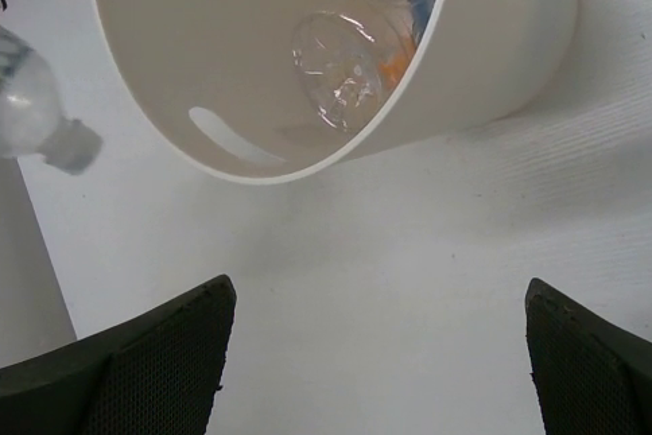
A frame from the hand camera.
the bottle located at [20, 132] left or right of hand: left
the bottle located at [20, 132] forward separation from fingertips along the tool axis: 12.8 cm
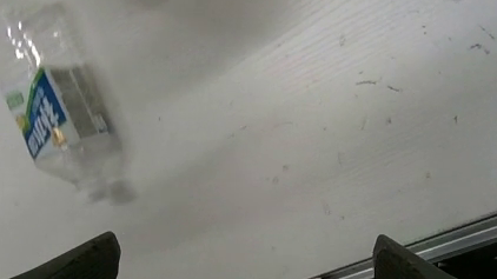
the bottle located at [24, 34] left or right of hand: left
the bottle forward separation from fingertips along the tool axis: 32.8 cm
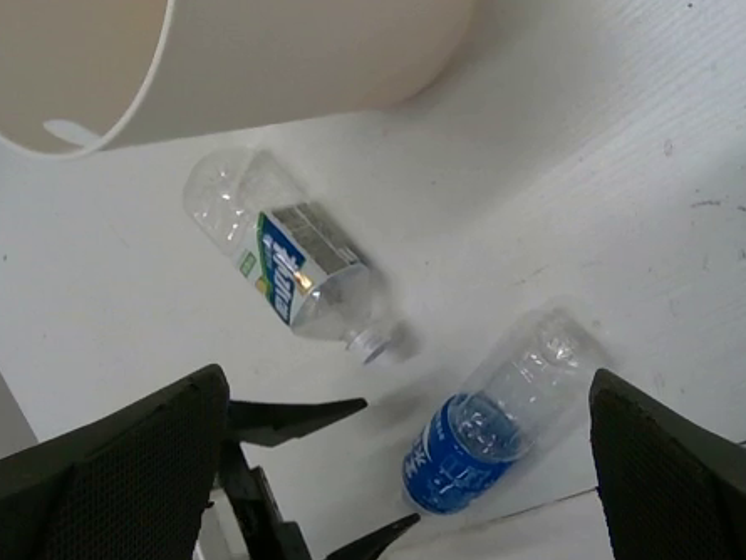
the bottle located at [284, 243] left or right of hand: left
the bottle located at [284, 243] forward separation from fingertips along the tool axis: 25.4 cm
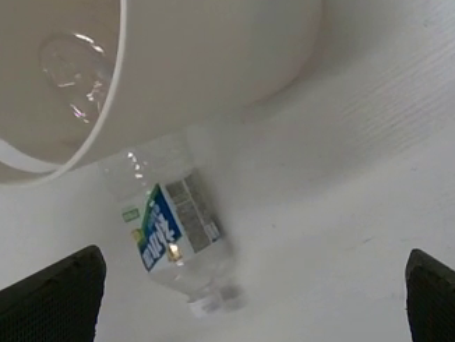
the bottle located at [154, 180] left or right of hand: left
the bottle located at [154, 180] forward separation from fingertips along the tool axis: 23.7 cm
